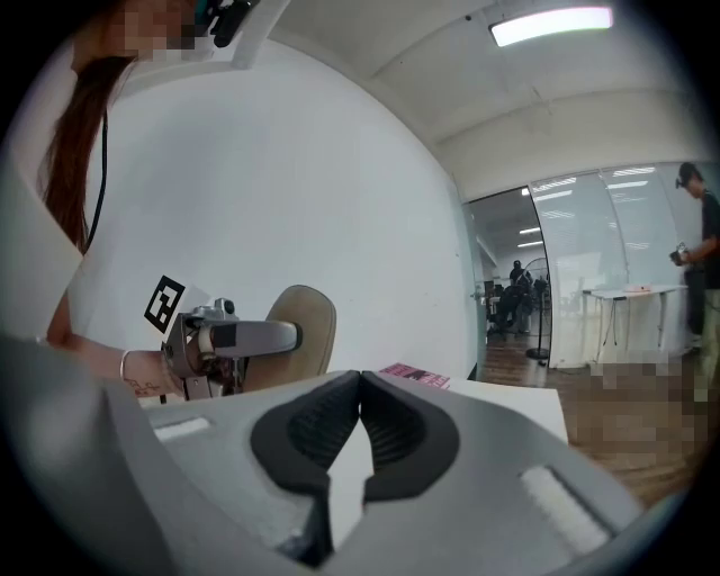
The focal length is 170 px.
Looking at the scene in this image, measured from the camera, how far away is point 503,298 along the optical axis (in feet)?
8.811

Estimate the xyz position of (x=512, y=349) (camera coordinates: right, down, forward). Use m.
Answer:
(2.653, 1.087, 2.279)

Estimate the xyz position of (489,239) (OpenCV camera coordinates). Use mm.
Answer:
(2108, -785, 2321)

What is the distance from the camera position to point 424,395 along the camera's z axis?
72mm

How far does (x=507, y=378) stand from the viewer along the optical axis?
5.278ft

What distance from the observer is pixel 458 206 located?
6.174ft

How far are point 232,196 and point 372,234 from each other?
0.529m

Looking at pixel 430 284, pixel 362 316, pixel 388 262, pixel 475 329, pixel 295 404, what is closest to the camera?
pixel 295 404

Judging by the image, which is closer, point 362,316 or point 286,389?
point 286,389

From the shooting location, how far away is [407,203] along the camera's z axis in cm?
96.7

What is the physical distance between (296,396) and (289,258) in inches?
17.55

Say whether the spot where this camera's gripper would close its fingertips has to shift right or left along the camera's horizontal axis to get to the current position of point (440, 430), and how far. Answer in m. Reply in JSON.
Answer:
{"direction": "right", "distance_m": 0.035}

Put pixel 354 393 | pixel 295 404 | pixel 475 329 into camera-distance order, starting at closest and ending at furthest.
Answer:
pixel 295 404
pixel 354 393
pixel 475 329

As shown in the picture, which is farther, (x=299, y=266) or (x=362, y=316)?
(x=362, y=316)

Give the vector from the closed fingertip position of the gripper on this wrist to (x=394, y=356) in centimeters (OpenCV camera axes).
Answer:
(15.9, 25.8, 61.9)

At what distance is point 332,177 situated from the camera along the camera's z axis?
1.941ft

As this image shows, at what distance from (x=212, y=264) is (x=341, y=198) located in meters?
0.494

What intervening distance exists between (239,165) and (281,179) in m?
0.136

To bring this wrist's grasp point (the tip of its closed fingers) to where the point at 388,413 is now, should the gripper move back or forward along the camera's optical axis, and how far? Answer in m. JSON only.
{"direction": "back", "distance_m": 0.031}

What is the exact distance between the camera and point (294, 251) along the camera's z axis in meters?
0.469

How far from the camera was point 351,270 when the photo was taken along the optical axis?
23.98 inches

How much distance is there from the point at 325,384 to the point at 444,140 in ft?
11.868

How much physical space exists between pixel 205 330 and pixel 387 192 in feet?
3.069

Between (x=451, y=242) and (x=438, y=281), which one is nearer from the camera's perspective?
(x=438, y=281)

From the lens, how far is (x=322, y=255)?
0.532m

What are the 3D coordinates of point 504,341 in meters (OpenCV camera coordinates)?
(2.816, 1.063, 2.649)

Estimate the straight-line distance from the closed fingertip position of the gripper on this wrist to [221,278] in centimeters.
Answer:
40.2
